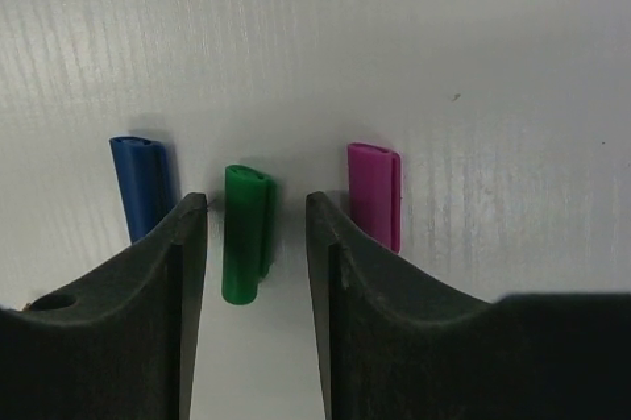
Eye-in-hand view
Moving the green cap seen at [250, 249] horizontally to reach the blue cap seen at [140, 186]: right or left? Left.
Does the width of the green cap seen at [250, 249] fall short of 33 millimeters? Yep.
